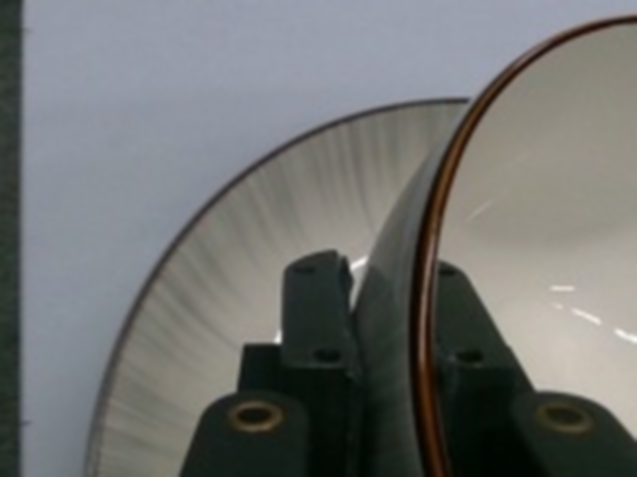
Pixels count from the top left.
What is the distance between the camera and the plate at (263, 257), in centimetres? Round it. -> ~16cm
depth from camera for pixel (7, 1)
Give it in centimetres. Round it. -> ~105cm
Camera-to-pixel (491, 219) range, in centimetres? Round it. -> ~13cm
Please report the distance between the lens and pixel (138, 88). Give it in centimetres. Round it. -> ~21cm
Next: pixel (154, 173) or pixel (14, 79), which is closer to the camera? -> pixel (154, 173)
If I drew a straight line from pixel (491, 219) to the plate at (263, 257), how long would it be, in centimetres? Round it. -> ~5cm
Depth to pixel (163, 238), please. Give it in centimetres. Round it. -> ~18cm
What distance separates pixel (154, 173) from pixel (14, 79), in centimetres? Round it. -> ~89cm
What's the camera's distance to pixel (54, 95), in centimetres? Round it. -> ~20cm
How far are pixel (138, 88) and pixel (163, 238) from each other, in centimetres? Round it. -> ~5cm
